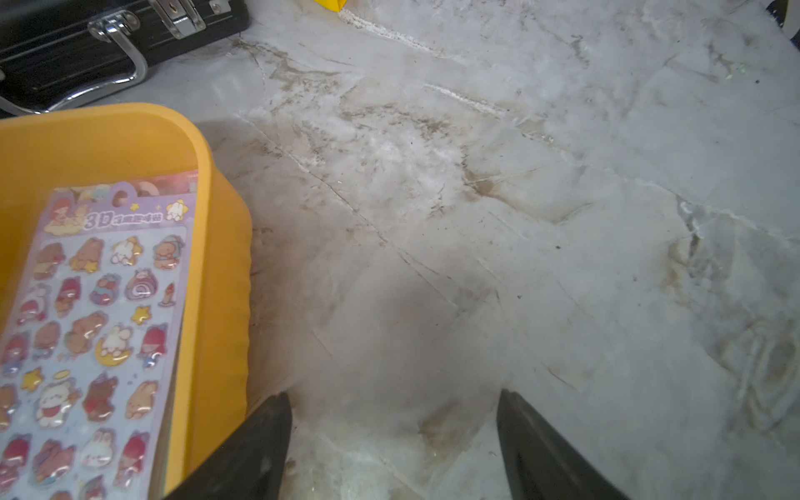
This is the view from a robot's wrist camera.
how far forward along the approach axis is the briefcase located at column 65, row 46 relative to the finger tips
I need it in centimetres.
19.3 centimetres
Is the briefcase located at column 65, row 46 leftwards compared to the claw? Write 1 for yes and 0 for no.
1
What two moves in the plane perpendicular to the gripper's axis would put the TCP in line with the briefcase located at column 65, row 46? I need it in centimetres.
left by 25.6 centimetres / up by 12.2 centimetres
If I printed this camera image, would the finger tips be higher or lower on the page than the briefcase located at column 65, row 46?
lower
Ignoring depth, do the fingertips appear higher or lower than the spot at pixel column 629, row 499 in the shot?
higher
